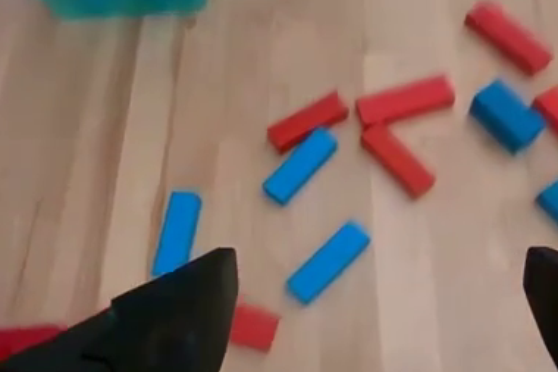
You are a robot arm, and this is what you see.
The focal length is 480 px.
Question: For alignment with the red block located at 489,21, what lateral step should the arm take (m)? Round it.
Answer: Close to 0.14 metres right.

Question: How far off is the blue rectangular block located at 310,155 from the hand's fingertips (m)? Round it.
Answer: About 0.32 metres.

Question: How far are the pincers' tips from the red bar located at 326,111 (m)? Round it.
Answer: It's 0.34 metres.

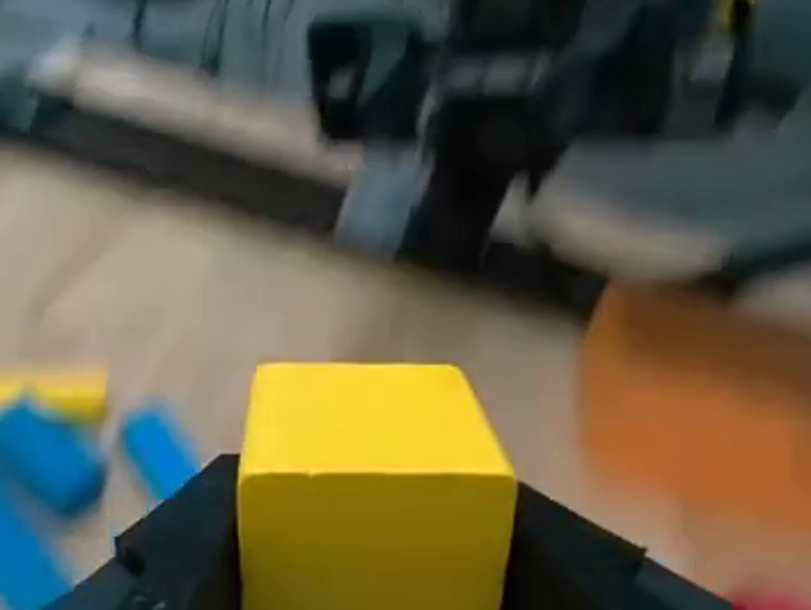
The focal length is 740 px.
Question: For alignment with the small yellow block located at 67,393, what lateral step should the arm take (m)? Round it.
Answer: Close to 0.14 metres left.

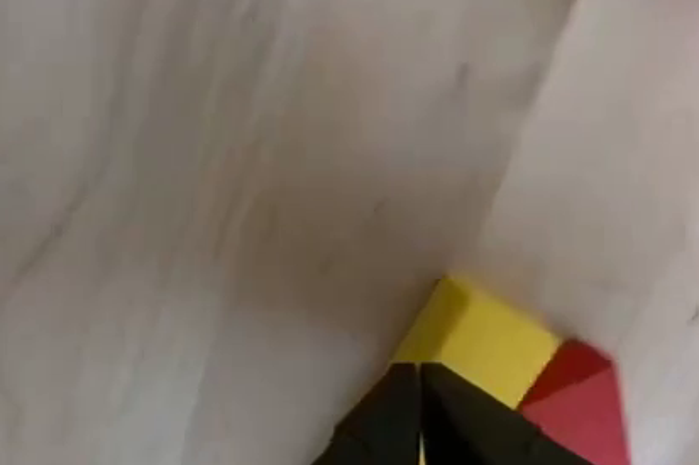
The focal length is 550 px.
Question: For alignment with the red block located at 572,406, what lateral step should the arm take (m)? Round it.
Answer: Close to 0.04 metres right.

